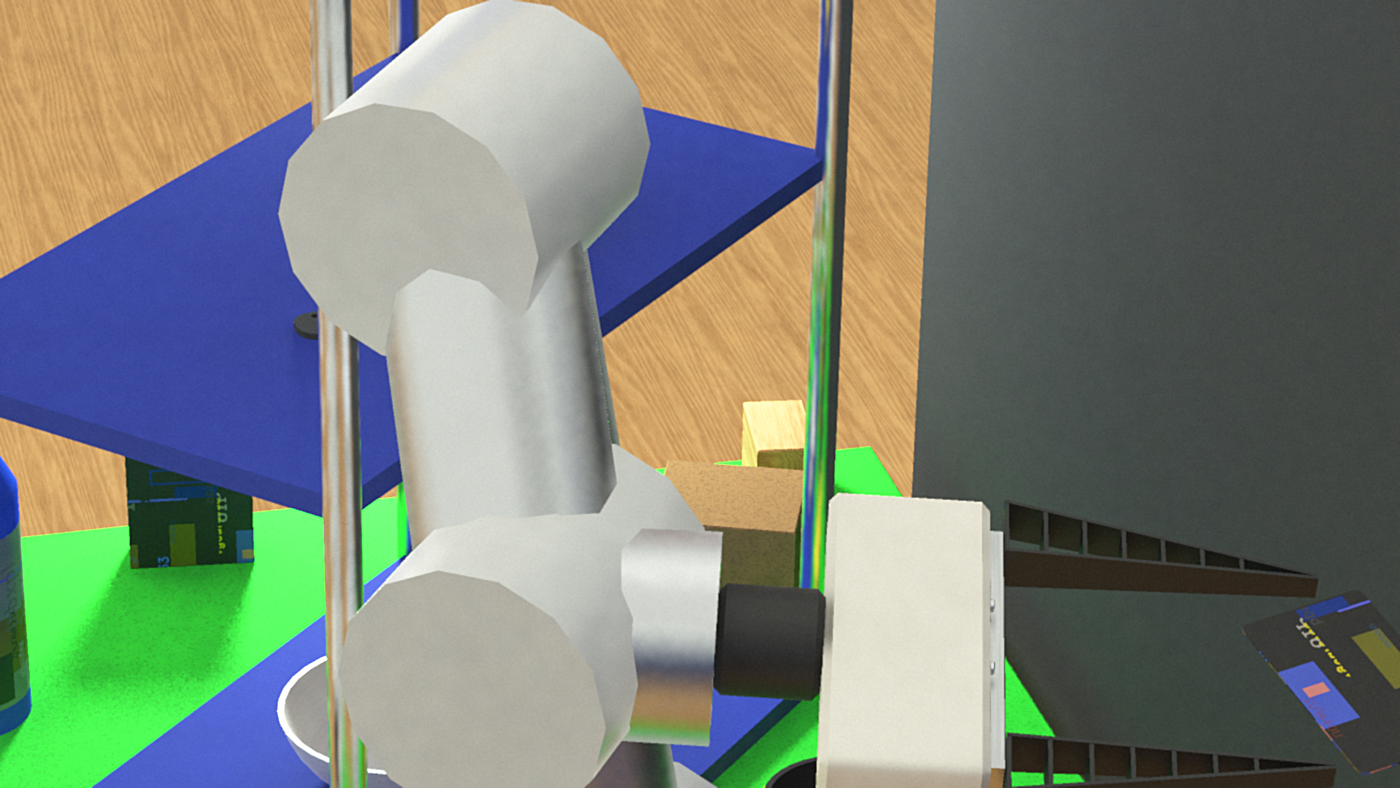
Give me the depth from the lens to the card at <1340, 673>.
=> roughly 1.53 metres
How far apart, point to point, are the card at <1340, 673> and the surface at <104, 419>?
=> roughly 0.57 metres
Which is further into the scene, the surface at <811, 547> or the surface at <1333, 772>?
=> the surface at <811, 547>
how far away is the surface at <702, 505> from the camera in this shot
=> roughly 2.28 metres
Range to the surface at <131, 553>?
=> roughly 2.31 metres
